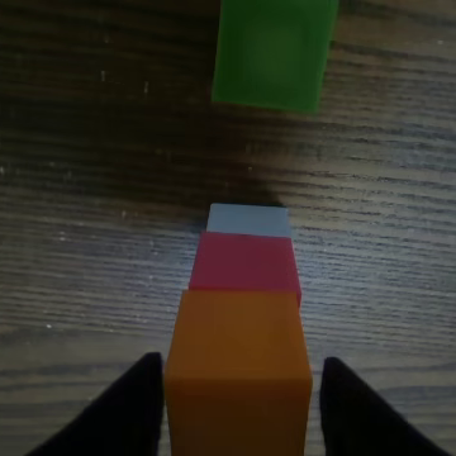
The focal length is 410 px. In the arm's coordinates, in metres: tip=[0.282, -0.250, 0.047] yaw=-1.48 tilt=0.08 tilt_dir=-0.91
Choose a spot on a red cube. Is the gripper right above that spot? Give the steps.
Red cube: pixel (246, 265)
Spot straight below the gripper: (237, 380)
Gap right in the image ≈ 0.002 m
Gap up in the image ≈ 0.021 m
Image right, in the arm's axes = (cos(yaw), sin(yaw)) = (cos(-1.48), sin(-1.48)) = (0.091, -0.996)
Image up, in the arm's axes = (-sin(yaw), cos(yaw)) = (0.996, 0.091)
Move = gap right · image right + gap up · image up = 0.002 · (0.091, -0.996) + 0.021 · (0.996, 0.091) = (0.021, 0.000) m
Target = tip + move = (0.282, -0.250) + (0.021, 0.000) = (0.303, -0.250) m
Distance to move = √(0.021² + 0.000²) = 0.021 m
Lined up (within 0.02 m)? 0.021 ≥ 0.02, so no
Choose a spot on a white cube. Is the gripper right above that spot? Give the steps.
White cube: pixel (248, 221)
Spot straight below the gripper: (237, 380)
Gap right in the image ≈ 0.004 m
Gap up in the image ≈ 0.022 m
Image right, in the arm's axes = (cos(yaw), sin(yaw)) = (cos(-1.48), sin(-1.48)) = (0.091, -0.996)
Image up, in the arm's axes = (-sin(yaw), cos(yaw)) = (0.996, 0.091)
Move = gap right · image right + gap up · image up = 0.004 · (0.091, -0.996) + 0.022 · (0.996, 0.091) = (0.022, -0.002) m
Target = tip + move = (0.282, -0.250) + (0.022, -0.002) = (0.304, -0.252) m
Distance to move = √(0.022² + (-0.002)²) = 0.022 m
Lined up (within 0.02 m)? 0.022 ≥ 0.02, so no
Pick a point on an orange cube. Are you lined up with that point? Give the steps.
Orange cube: pixel (238, 393)
Spot straight below the gripper: (237, 380)
Gap right in the image ≈ 0.000 m
Gap up in the image ≈ 0.014 m (measured in the arm's xy plane; from this camera angle, the point appears below the landing spot)
Image right, in the arm's axes = (cos(yaw), sin(yaw)) = (cos(-1.48), sin(-1.48)) = (0.091, -0.996)
Image up, in the arm's axes = (-sin(yaw), cos(yaw)) = (0.996, 0.091)
Move = gap right · image right + gap up · image up = 0.000 · (0.091, -0.996) + 0.014 · (0.996, 0.091) = (0.014, 0.001) m
Target = tip + move = (0.282, -0.250) + (0.014, 0.001) = (0.296, -0.249) m
Distance to move = √(0.014² + 0.001²) = 0.014 m
Lined up (within 0.02 m)? 0.014 < 0.02, so yes
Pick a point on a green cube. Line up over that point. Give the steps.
Green cube: pixel (272, 51)
Spot straight below the gripper: (237, 380)
Gap right in the image ≈ 0.009 m
Gap up in the image ≈ 0.070 m
Image right, in the arm's axes = (cos(yaw), sin(yaw)) = (cos(-1.48), sin(-1.48)) = (0.091, -0.996)
Image up, in the arm's axes = (-sin(yaw), cos(yaw)) = (0.996, 0.091)
Move = gap right · image right + gap up · image up = 0.009 · (0.091, -0.996) + 0.070 · (0.996, 0.091) = (0.071, -0.003) m
Target = tip + move = (0.282, -0.250) + (0.071, -0.003) = (0.353, -0.253) m
Distance to move = √(0.071² + (-0.003)²) = 0.071 m
Already lined up (within 0.02 m)? 0.071 ≥ 0.02, so no
